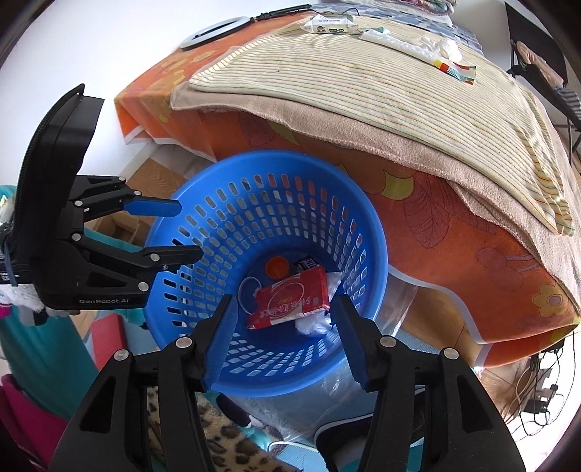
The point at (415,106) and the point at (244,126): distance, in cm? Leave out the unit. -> 20.0
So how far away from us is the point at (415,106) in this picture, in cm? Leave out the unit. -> 16.1
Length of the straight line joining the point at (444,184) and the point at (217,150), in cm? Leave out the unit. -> 32.7
